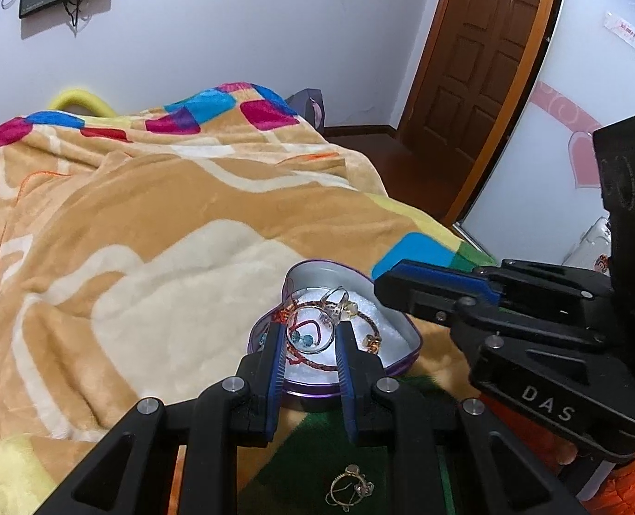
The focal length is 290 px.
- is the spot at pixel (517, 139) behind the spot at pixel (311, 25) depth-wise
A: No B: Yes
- A
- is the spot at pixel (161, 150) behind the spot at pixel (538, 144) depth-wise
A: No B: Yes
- A
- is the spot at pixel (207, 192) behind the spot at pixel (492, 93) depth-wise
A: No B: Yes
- A
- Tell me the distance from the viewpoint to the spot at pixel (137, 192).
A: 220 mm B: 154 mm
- A
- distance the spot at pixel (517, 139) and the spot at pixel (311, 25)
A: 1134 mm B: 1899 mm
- A
